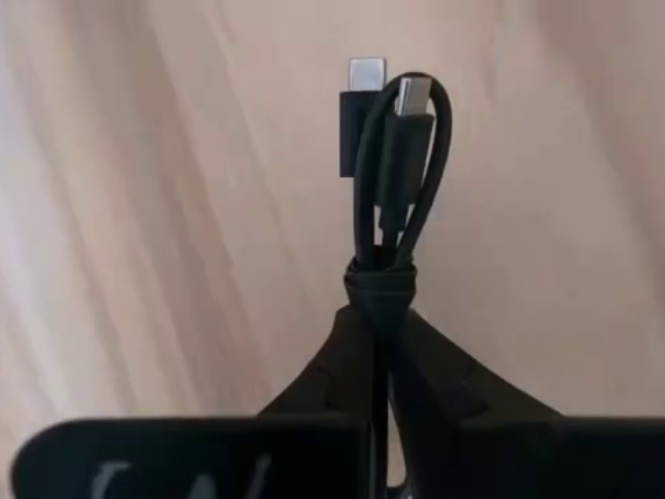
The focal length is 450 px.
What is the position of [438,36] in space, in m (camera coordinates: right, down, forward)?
(0.031, -0.062, 0.130)

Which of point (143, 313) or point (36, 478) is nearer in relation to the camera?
point (36, 478)

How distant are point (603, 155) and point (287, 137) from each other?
0.090 m

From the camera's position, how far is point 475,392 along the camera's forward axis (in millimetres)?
64

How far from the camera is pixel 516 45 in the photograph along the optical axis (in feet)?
0.411

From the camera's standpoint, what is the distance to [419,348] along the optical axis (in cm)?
8.1

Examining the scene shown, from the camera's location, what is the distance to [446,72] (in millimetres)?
129

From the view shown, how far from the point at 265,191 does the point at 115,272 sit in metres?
0.059

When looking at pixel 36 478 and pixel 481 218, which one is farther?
pixel 481 218

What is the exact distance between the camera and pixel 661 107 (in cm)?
11.8

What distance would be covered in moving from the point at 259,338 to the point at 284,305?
0.013 metres

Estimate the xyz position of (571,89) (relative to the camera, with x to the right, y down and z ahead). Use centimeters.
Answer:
(6.6, -4.4, 12.3)

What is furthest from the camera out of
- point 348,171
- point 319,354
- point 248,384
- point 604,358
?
point 248,384

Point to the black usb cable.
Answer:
[388,180]

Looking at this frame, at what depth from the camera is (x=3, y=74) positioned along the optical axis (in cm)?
16.0

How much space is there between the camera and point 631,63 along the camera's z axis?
0.392 ft

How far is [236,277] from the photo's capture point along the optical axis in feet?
0.466
